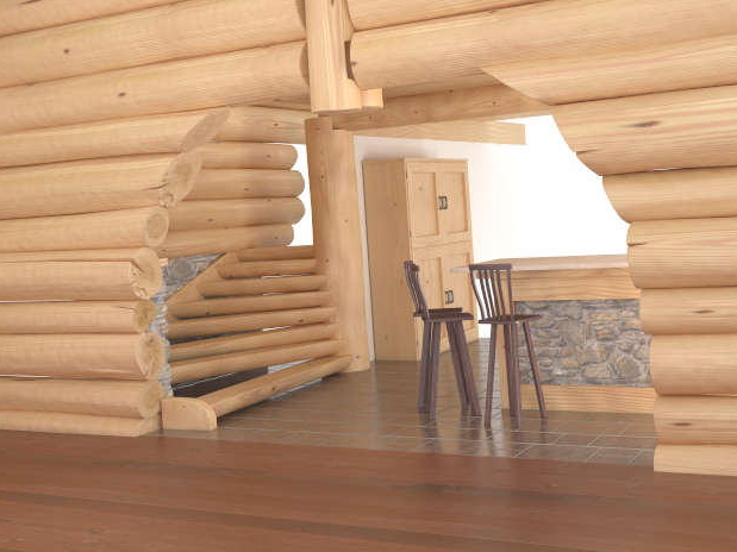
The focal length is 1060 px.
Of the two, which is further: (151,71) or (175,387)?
(175,387)

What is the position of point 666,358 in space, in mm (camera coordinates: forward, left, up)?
(6901, -1939, -537)

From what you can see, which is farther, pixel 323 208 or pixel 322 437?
pixel 323 208

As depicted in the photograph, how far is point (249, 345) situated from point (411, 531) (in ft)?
17.9

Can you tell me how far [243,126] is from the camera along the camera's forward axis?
12.5 m

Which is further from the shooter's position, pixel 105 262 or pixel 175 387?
pixel 175 387

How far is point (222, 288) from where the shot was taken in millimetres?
11964

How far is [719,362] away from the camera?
6.72 meters

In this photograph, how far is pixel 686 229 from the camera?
6799 millimetres

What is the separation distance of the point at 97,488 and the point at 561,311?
4051mm

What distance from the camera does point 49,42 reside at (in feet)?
30.7

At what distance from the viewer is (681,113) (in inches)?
263

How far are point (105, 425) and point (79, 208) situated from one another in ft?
6.42

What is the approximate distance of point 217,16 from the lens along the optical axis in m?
8.45

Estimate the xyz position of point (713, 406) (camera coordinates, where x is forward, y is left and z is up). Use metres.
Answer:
(6.83, -2.22, -0.84)

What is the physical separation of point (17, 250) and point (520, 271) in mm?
4714

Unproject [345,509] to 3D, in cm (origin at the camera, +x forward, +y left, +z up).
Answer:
(655, 14, -143)

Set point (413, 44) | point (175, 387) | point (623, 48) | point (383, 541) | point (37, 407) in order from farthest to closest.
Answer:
1. point (175, 387)
2. point (37, 407)
3. point (413, 44)
4. point (623, 48)
5. point (383, 541)

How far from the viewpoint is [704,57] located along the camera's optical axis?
6651 millimetres

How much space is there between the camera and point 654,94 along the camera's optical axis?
6.92 m

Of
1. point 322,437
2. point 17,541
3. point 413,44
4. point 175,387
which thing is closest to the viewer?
point 17,541

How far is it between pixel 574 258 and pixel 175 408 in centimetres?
380

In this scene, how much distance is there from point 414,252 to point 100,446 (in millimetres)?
4877
